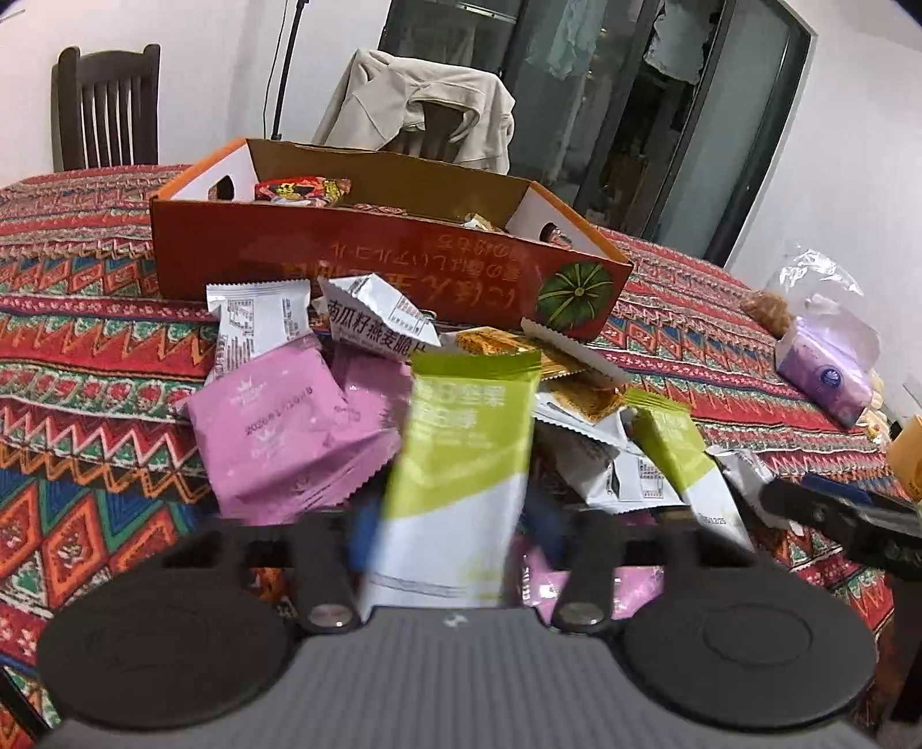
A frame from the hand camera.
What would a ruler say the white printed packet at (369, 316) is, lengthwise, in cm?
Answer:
about 5.4 cm
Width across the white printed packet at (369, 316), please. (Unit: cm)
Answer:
about 3.1 cm
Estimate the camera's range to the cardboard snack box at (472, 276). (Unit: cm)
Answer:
about 26.9 cm
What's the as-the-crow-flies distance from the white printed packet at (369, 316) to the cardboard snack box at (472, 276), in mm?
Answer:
about 110 mm
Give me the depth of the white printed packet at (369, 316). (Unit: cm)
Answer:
about 17.8 cm
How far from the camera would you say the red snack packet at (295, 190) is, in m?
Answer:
about 0.361 m
